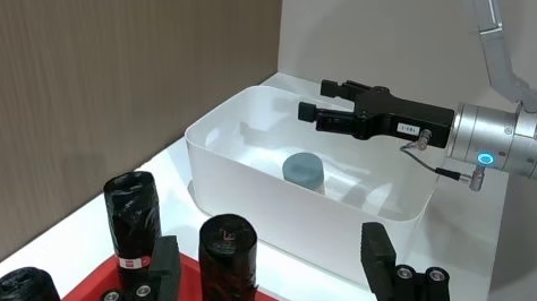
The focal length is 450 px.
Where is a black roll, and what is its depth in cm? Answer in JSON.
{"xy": [229, 239], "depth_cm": 34.7}
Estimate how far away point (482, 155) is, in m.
0.413
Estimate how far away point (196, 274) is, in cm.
43.7
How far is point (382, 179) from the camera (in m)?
0.643
